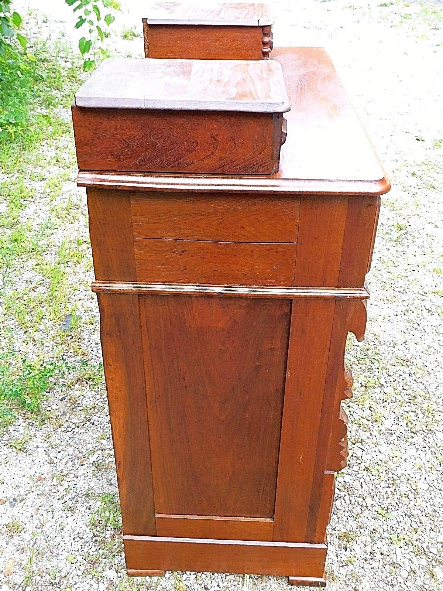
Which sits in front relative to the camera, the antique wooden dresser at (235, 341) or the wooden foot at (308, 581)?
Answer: That's the antique wooden dresser.
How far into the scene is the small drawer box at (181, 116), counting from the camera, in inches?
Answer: Close to 51.7 inches.
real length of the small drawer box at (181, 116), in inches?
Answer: 13.1 inches.
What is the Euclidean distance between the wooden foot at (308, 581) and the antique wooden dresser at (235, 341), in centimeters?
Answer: Somewhere around 60.5 centimeters.
